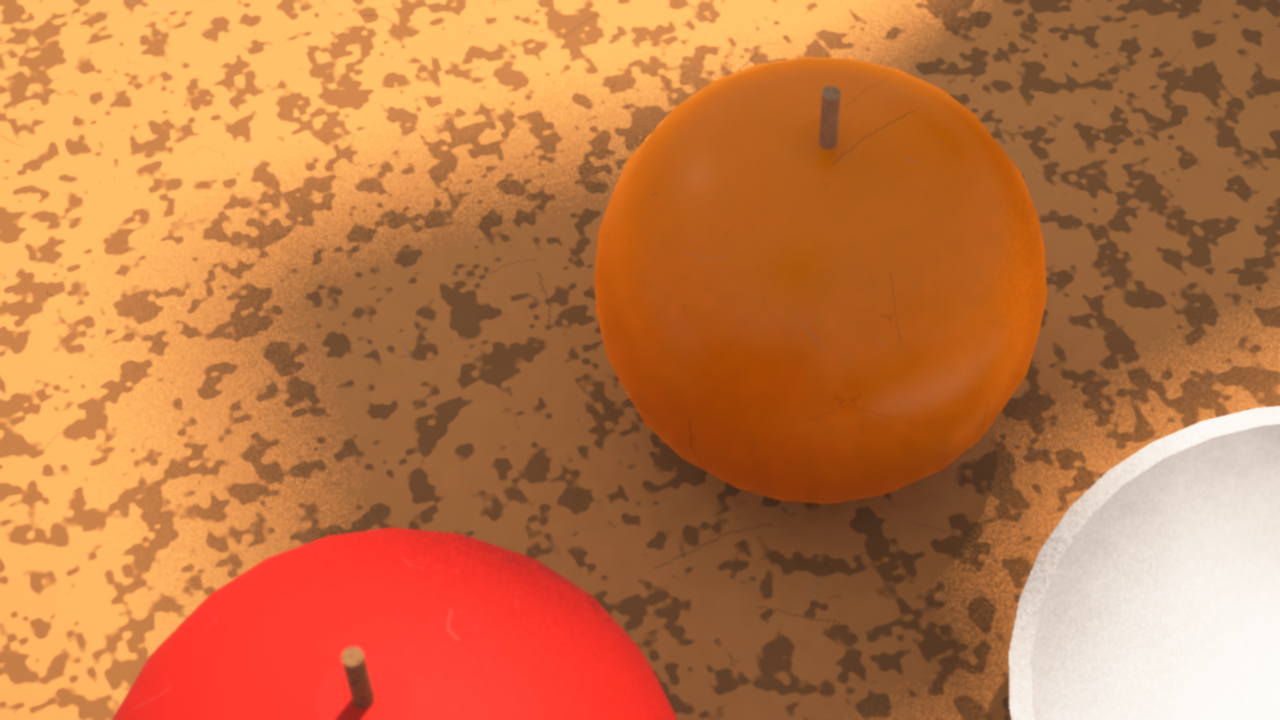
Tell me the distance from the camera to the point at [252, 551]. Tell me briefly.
34.7 centimetres.
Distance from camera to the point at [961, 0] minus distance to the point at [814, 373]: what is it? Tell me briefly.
10.7 centimetres farther.
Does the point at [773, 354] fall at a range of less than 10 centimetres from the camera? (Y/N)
N
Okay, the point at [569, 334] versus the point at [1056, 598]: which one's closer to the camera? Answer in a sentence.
The closer one is the point at [1056, 598].
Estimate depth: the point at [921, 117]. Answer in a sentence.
It's 31.7 centimetres away.
